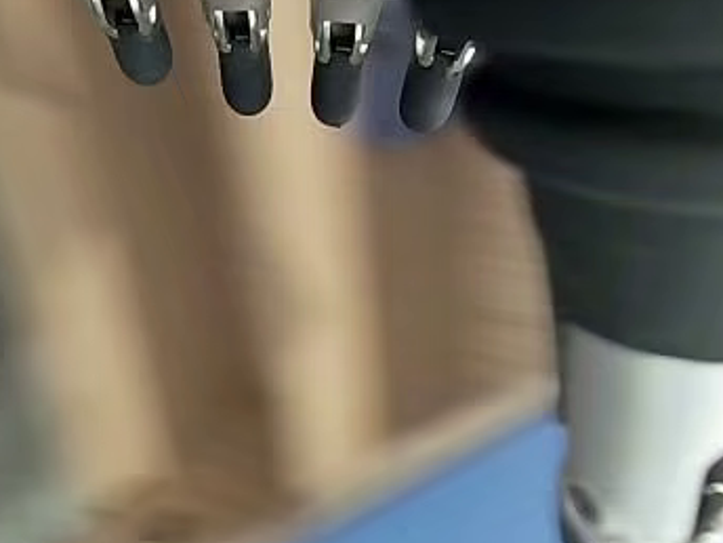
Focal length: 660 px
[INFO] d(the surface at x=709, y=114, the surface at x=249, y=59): 0.140 meters
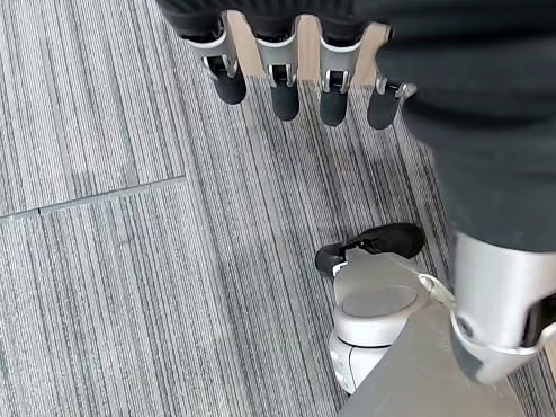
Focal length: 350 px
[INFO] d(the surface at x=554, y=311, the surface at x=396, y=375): 0.123 meters
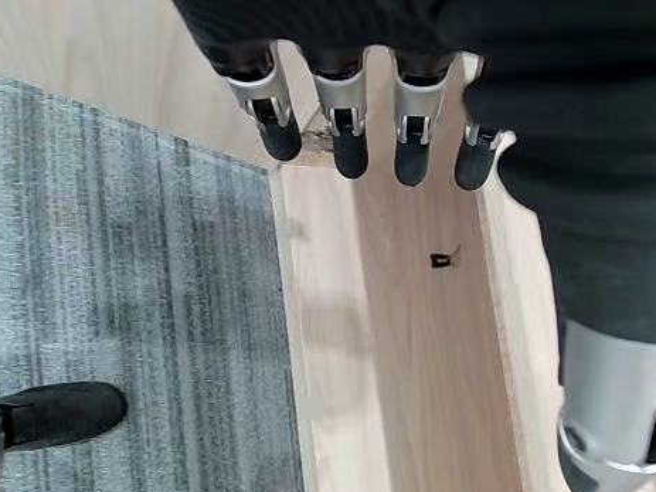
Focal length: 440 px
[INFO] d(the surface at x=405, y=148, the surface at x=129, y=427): 0.515 meters
